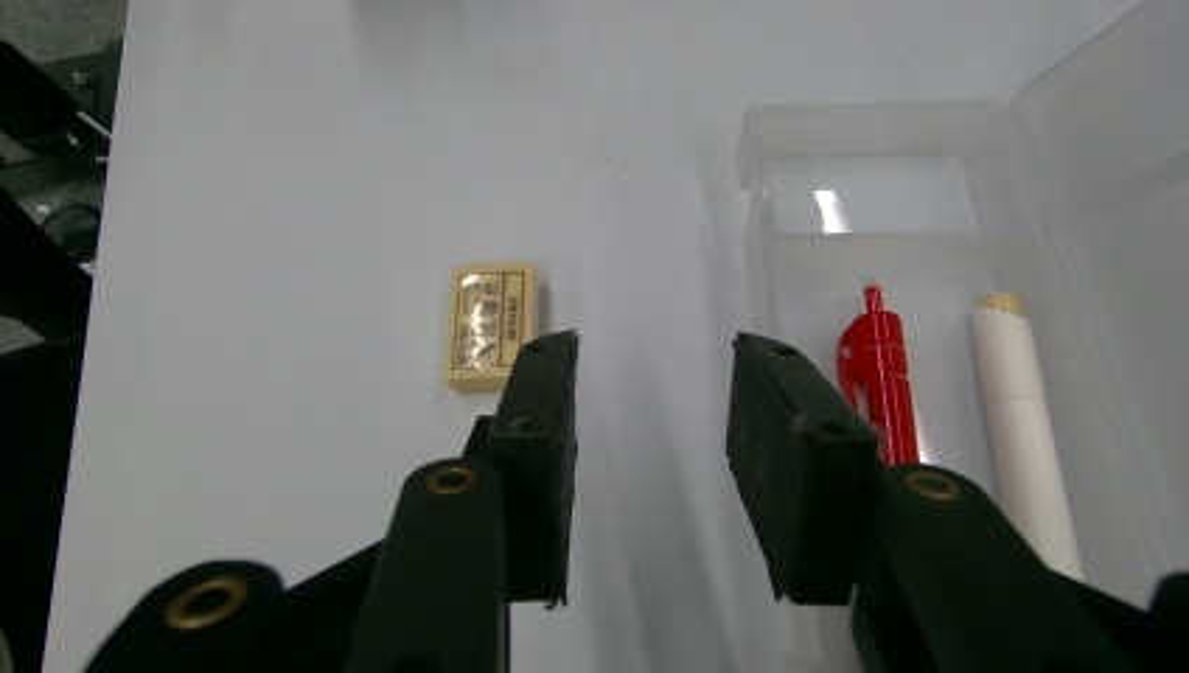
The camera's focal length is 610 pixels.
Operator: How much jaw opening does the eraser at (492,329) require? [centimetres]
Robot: approx. 2.3 centimetres
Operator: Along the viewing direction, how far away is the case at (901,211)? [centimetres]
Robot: approx. 17.7 centimetres
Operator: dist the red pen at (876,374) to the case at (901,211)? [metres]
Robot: approx. 0.059 metres
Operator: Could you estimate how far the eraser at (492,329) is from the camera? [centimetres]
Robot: approx. 15.7 centimetres
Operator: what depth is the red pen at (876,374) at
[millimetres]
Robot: approx. 147 millimetres
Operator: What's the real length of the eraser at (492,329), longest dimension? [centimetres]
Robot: approx. 3.4 centimetres
